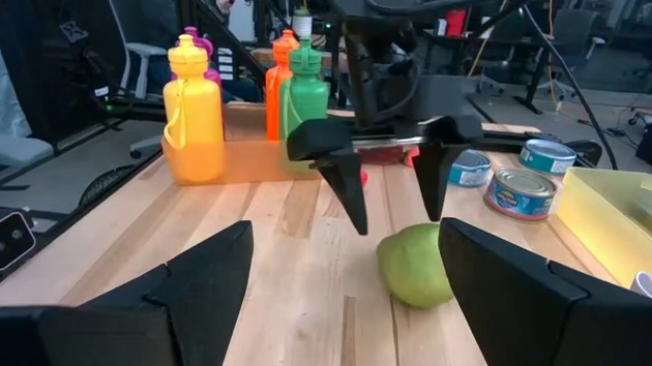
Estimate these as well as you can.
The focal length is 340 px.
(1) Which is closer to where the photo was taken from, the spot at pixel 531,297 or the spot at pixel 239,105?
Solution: Going with the spot at pixel 531,297.
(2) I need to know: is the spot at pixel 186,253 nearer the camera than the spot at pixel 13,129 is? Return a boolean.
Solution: true
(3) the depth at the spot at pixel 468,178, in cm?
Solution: Approximately 51.9 cm.
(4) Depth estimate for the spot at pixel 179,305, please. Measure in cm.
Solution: The spot at pixel 179,305 sits about 6.3 cm away.
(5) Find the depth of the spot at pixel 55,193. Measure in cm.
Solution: Depth: 195.8 cm.
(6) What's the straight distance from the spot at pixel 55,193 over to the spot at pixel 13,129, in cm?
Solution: Just about 60.2 cm.
